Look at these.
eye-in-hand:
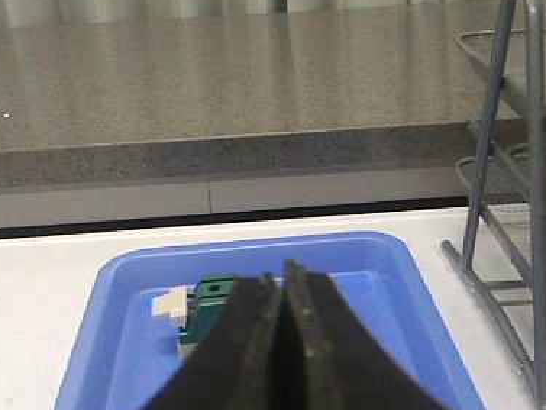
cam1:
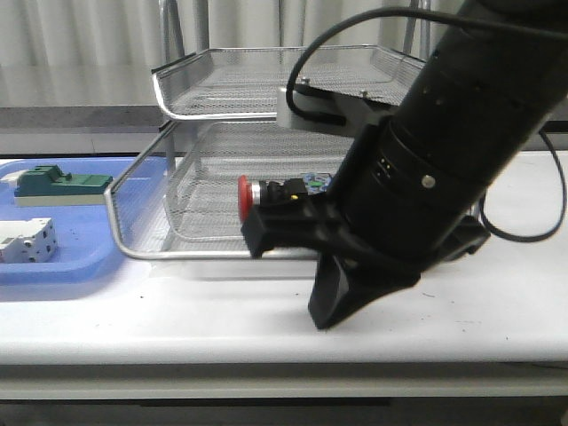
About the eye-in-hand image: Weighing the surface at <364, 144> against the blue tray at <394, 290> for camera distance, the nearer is the blue tray at <394, 290>.
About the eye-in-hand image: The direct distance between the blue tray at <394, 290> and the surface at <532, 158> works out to 197 millimetres.
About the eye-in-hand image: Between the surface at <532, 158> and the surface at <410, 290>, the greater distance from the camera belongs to the surface at <410, 290>.
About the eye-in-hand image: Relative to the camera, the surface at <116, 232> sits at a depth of 734 millimetres.
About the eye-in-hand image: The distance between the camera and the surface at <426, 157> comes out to 716 millimetres.
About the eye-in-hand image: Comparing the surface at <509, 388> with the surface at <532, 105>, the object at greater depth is the surface at <509, 388>.
